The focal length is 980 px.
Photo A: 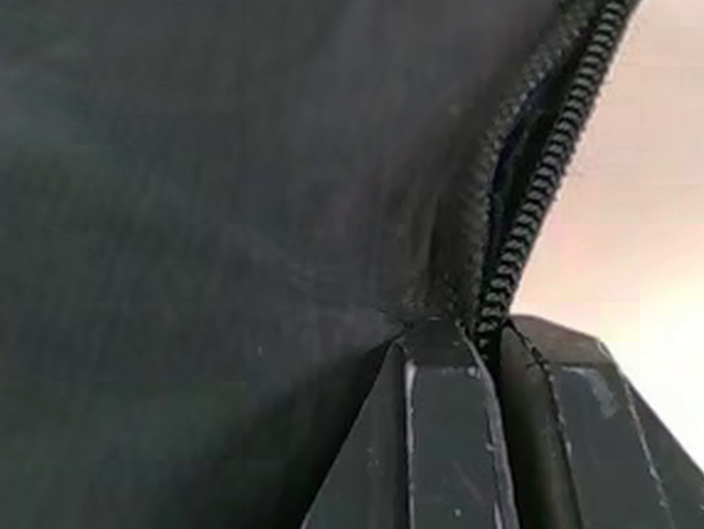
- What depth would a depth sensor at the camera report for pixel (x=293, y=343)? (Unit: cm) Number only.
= 10.1
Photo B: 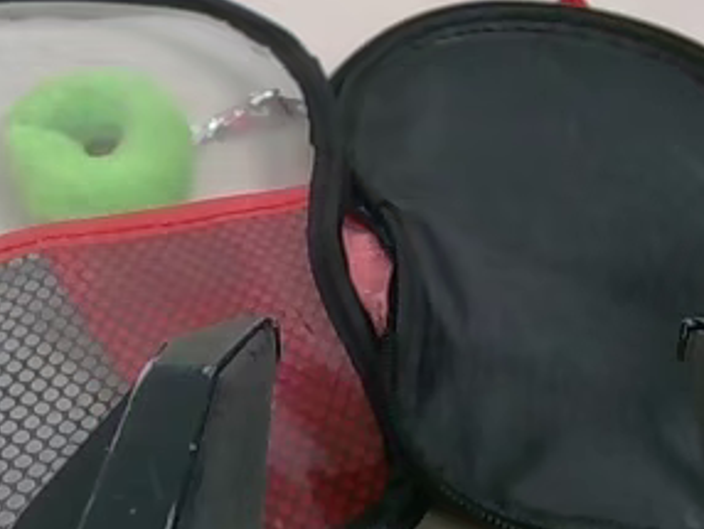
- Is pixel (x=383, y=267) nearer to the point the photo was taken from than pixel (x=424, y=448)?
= No.
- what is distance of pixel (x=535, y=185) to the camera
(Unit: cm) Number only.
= 28.6
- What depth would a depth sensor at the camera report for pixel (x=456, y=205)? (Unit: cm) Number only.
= 27.2
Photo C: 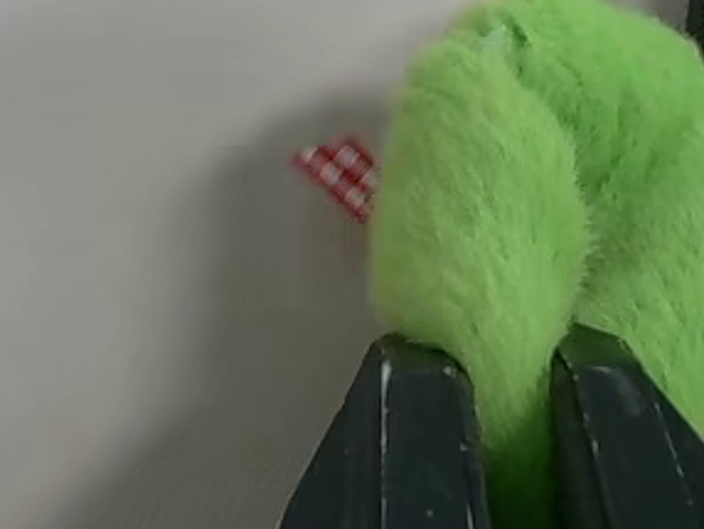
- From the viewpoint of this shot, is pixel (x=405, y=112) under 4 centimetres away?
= No.
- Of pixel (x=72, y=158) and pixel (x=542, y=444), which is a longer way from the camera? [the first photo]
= pixel (x=72, y=158)
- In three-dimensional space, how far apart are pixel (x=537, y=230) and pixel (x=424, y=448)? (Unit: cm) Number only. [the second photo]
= 8.9
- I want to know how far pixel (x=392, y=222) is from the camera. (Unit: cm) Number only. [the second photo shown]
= 25.7
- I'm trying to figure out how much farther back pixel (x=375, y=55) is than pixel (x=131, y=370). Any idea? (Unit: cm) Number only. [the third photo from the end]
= 2.6
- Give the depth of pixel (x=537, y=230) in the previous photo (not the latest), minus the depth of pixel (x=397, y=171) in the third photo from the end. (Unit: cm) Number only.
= 15.5
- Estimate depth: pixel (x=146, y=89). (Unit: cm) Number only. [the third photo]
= 12.3
